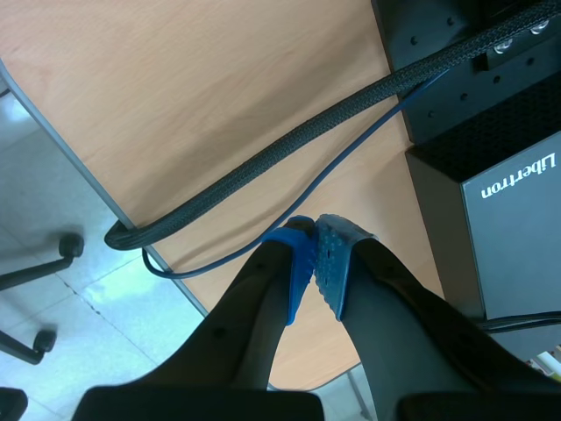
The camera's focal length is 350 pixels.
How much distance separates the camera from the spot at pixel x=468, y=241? approximately 260 mm
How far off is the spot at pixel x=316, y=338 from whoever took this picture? approximately 380 mm
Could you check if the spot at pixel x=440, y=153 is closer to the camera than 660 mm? yep
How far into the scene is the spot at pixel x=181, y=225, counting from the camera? approximately 253 mm
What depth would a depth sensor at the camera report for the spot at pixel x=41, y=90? approximately 220 mm
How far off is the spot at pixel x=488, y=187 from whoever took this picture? approximately 236 mm
